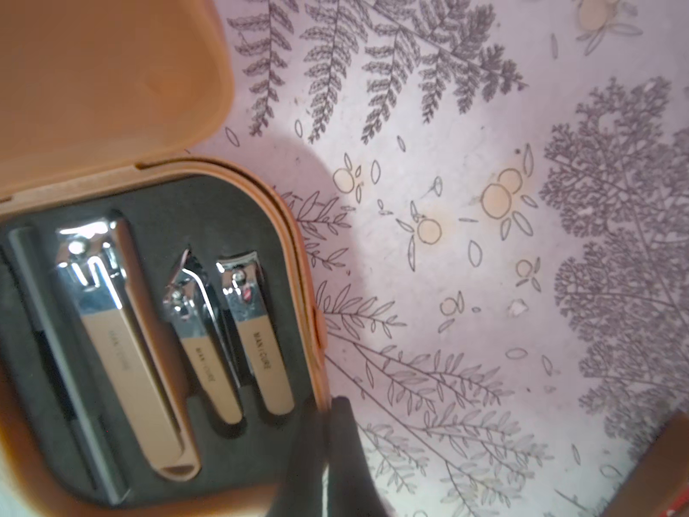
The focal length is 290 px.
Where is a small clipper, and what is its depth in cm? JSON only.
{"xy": [240, 272], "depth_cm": 9.0}
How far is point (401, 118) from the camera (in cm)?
9.7
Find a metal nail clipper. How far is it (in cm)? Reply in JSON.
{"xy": [91, 259], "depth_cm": 8.5}
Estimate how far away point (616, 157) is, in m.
0.10
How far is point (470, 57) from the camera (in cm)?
9.5
